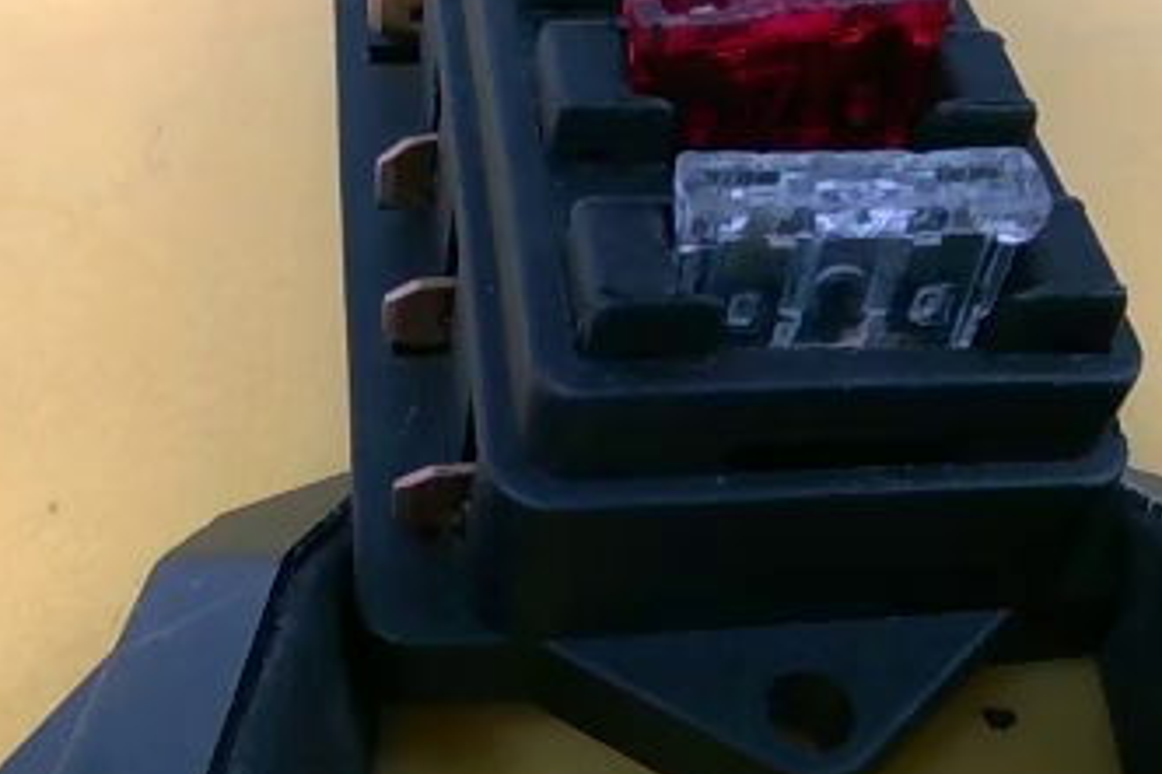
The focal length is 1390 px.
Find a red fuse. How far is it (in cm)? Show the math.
Position in the image: (796, 57)
Edges: (634, 78), (940, 44)
Size in the image = √((940 - 634)² + (78 - 44)²) = 308 px
True size ≈ 2.0 cm
Depth = focal length · true size / size in the image = 1390 · 2.0 / 308 = 9.0 cm
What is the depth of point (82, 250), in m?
0.124
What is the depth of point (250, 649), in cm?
7.0
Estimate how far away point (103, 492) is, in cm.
10.7
